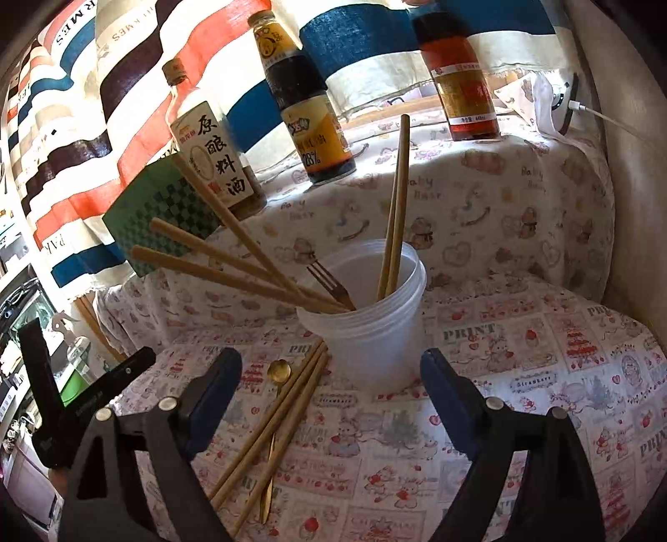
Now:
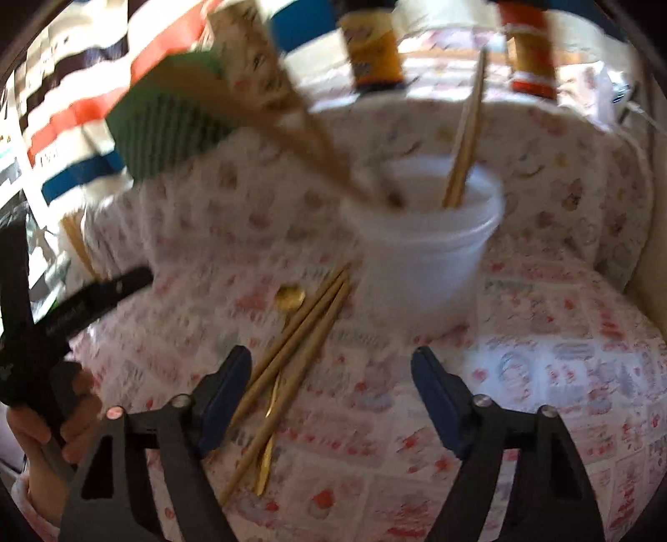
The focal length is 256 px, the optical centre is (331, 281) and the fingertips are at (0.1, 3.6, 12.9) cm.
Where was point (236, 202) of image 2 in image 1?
[228, 290]
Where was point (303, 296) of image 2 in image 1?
[290, 370]
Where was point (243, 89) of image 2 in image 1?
[215, 191]
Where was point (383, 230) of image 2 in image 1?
[334, 325]
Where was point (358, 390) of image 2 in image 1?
[333, 441]
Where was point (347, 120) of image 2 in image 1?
[303, 212]
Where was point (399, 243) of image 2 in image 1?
[348, 333]
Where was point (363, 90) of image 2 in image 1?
[314, 177]
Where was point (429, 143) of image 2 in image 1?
[376, 219]
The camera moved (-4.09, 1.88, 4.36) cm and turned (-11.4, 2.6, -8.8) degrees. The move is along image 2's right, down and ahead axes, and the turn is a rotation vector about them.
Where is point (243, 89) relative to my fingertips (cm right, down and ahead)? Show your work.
Match in image 1: (215, 191)
Lens distortion: too large to triangulate
Depth by eye: about 20.0 cm
Right of the camera: about -9.2 cm
Down from the camera: about -20.2 cm
From the fingertips = (right, down, depth) - fingertips = (-9.2, -20.2, 20.0) - (0.1, 3.6, 12.9) = (-9.3, -23.8, 7.1) cm
Between the fingers? no
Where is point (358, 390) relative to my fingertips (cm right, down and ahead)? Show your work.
Match in image 1: (333, 441)
Lens distortion: too large to triangulate
Depth by eye: about 15.6 cm
Right of the camera: about 1.7 cm
Down from the camera: about 7.1 cm
From the fingertips = (right, down, depth) - fingertips = (1.7, 7.1, 15.6) - (0.1, 3.6, 12.9) = (1.6, 3.5, 2.7) cm
Between the fingers? no
